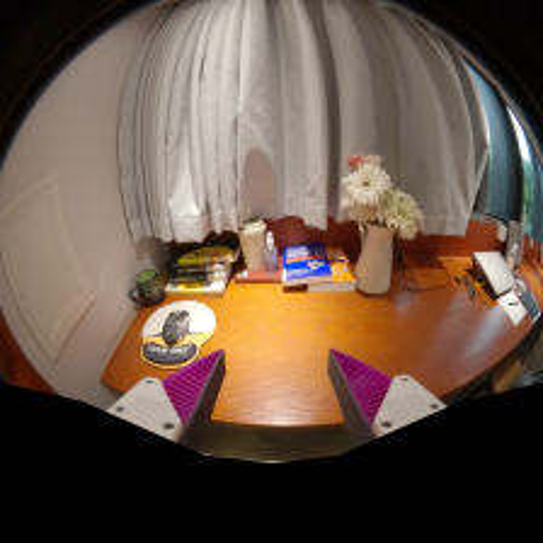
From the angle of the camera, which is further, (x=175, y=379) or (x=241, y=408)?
(x=241, y=408)

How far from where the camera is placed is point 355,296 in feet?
1.968

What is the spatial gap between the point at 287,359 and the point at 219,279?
34.4 centimetres

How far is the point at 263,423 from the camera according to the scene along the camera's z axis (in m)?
0.318

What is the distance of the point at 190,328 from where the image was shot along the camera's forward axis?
531 millimetres

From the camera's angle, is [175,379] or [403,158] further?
[403,158]

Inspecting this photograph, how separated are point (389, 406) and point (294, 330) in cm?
45.1

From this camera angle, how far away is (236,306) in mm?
604

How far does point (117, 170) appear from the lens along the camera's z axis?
0.461 m

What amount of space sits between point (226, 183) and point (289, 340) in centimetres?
42.9

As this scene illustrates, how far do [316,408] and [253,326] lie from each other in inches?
10.60

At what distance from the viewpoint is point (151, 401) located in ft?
0.245

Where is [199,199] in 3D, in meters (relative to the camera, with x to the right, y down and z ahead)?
(-0.185, -0.182, 0.503)

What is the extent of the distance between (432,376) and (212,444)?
1.116 metres

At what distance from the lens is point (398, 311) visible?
1.723 feet

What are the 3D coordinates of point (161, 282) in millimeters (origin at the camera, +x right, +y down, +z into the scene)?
(-363, 38, 629)

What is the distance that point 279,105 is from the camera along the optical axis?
19.78 inches

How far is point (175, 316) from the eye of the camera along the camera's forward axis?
54.4cm

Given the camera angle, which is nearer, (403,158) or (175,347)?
(175,347)

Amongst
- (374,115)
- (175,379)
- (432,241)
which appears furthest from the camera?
(432,241)

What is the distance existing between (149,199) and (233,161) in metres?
0.292

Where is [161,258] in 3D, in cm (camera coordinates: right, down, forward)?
(-44.0, -5.0, 76.1)

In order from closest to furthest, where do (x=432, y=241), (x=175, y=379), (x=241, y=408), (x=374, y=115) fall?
(x=175, y=379) → (x=241, y=408) → (x=374, y=115) → (x=432, y=241)
